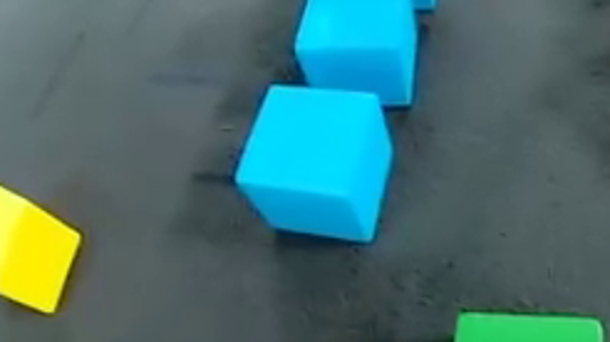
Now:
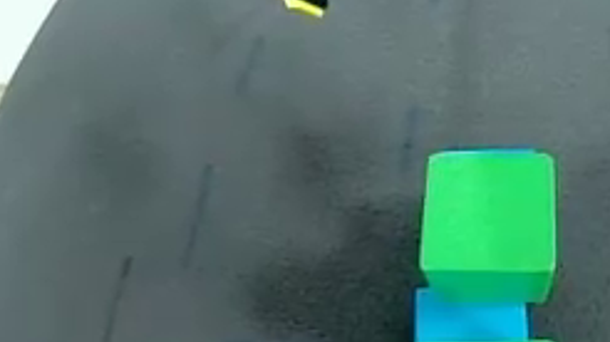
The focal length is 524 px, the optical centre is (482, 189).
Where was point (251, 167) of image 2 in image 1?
out of view
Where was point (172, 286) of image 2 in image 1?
[114, 46]
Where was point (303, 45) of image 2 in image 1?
out of view
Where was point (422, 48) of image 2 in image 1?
out of view
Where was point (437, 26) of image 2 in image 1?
out of view
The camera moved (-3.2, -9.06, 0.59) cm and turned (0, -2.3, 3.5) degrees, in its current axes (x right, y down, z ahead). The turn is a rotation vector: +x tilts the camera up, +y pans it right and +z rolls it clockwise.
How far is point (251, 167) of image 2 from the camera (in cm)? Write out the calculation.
Match in image 1: out of view, so can't triangulate
Depth ≈ 20.1 cm
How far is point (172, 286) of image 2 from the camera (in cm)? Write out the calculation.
Match in image 1: (114, 46)
Lens distortion: too large to triangulate
Depth ≈ 17.9 cm
